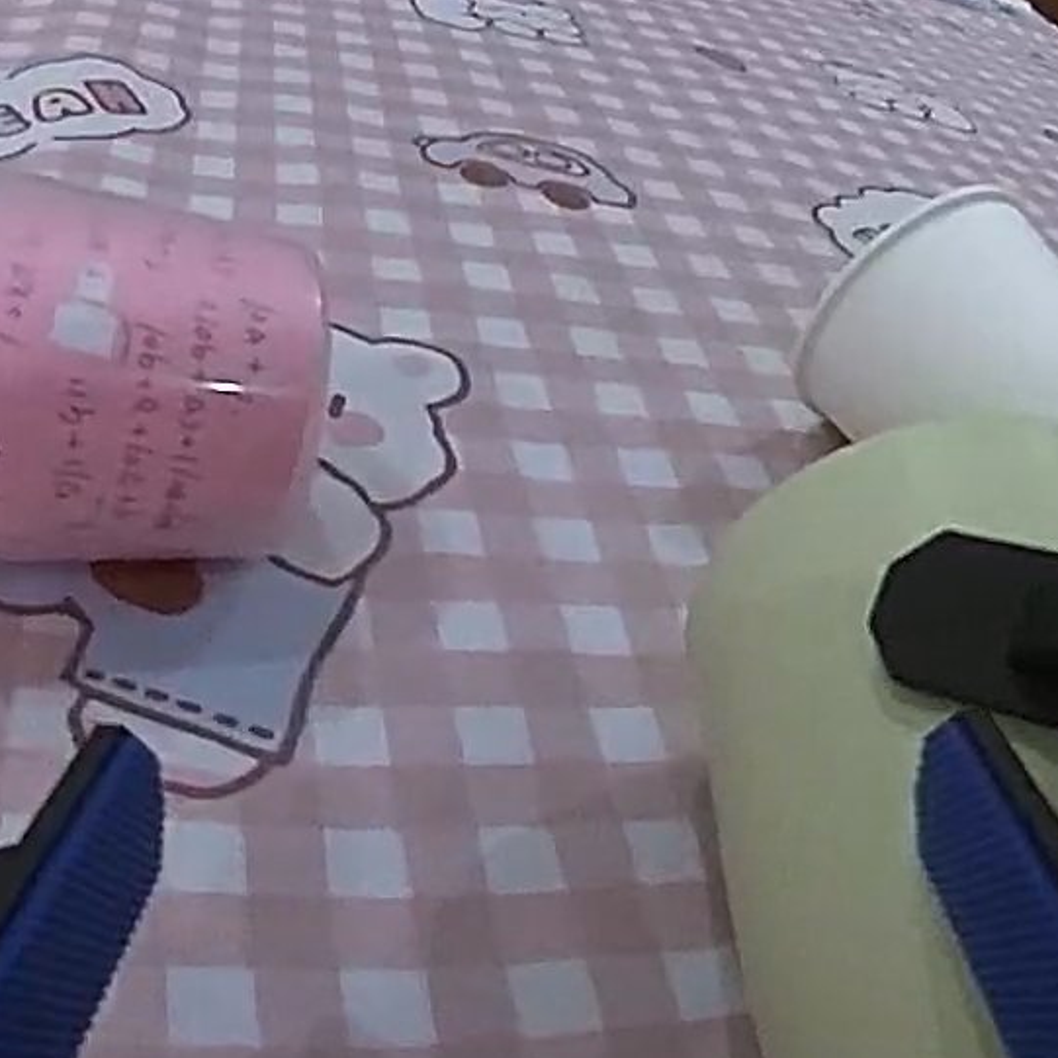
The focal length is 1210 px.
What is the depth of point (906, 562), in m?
0.131
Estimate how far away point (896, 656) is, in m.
0.129
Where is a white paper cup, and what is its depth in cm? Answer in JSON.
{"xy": [953, 317], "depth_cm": 24.0}
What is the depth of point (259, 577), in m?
0.206
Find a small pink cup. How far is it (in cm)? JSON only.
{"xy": [106, 378], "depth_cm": 16.6}
